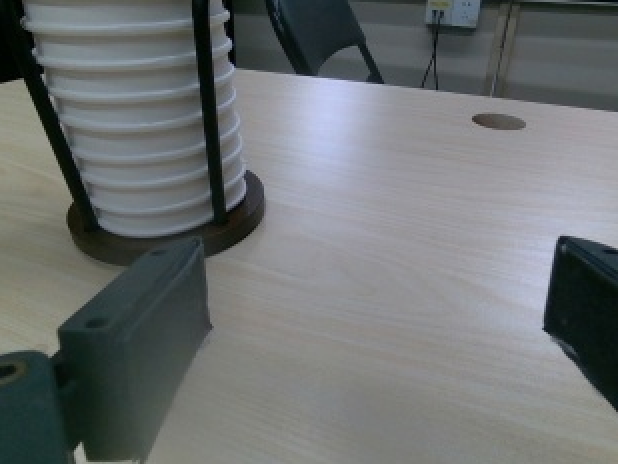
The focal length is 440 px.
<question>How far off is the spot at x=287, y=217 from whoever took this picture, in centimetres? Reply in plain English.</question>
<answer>The distance from the camera to the spot at x=287, y=217 is 25.8 cm.</answer>
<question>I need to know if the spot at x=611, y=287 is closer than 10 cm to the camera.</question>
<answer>yes</answer>
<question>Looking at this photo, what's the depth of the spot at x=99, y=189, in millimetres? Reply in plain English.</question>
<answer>The estimated depth of the spot at x=99, y=189 from the camera is 214 mm.</answer>
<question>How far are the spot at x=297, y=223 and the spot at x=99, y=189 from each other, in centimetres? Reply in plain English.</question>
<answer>The distance from the spot at x=297, y=223 to the spot at x=99, y=189 is 10.2 cm.</answer>
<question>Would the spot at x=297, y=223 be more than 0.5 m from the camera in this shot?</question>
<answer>no</answer>
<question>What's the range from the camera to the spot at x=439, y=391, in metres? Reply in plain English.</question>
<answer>The spot at x=439, y=391 has a depth from the camera of 0.152 m.</answer>
